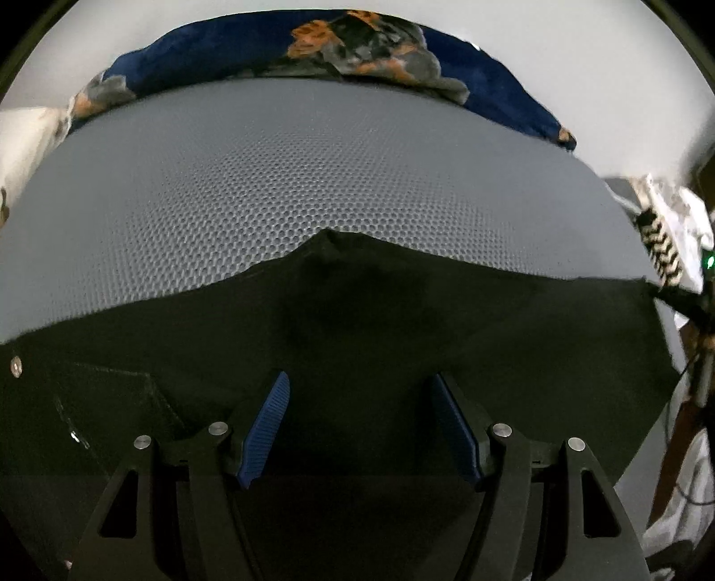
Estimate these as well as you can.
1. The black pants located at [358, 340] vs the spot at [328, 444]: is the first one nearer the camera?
No.
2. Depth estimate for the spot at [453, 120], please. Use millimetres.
309 mm.
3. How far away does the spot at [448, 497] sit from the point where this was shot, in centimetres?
10.5 cm.
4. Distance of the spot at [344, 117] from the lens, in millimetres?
246 mm.
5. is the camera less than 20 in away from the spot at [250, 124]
Yes.
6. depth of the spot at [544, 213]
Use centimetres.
24.9 cm.
